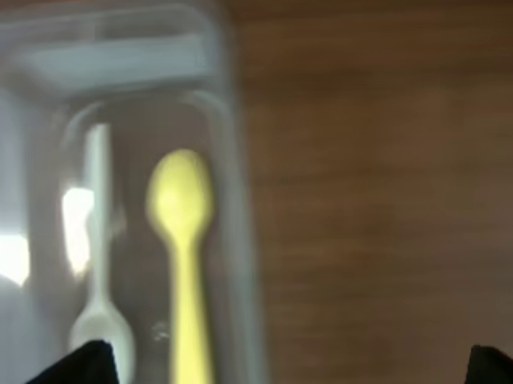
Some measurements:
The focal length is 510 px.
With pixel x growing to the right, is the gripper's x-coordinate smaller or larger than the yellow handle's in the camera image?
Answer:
larger
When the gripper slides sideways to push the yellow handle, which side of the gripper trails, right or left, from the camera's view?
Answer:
right
